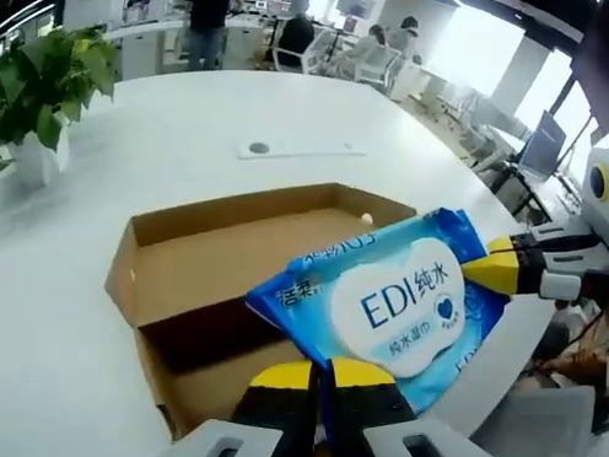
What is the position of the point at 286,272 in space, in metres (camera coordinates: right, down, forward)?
(-0.009, 0.021, 0.123)

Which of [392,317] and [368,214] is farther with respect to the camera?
[368,214]

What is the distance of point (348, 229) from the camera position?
1.057 feet

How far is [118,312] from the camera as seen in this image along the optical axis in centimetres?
23.6

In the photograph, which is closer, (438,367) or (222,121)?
(438,367)

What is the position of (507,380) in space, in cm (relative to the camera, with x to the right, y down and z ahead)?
(32.7, 24.4, 26.8)

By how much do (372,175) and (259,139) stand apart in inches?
9.94

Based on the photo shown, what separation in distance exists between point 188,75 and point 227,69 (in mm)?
2227

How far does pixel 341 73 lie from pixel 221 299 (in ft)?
10.774

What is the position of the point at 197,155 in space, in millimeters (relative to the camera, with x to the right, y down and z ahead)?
(-205, -139, 449)

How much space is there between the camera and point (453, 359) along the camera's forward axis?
131 millimetres

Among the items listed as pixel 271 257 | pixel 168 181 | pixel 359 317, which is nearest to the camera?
pixel 359 317

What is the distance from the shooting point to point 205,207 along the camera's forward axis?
0.309 m

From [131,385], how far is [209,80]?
2.813 ft

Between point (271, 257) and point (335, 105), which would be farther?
point (335, 105)

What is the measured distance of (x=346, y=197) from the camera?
38.3 centimetres

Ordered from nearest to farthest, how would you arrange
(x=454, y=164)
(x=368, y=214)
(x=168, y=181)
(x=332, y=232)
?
(x=332, y=232), (x=368, y=214), (x=168, y=181), (x=454, y=164)

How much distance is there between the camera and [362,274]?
13.6 centimetres

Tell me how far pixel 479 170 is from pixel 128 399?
2.683 meters

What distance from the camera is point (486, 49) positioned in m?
3.029

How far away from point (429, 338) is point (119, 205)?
1.415 ft

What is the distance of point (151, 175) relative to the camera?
39.0cm

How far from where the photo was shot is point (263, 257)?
0.258 m
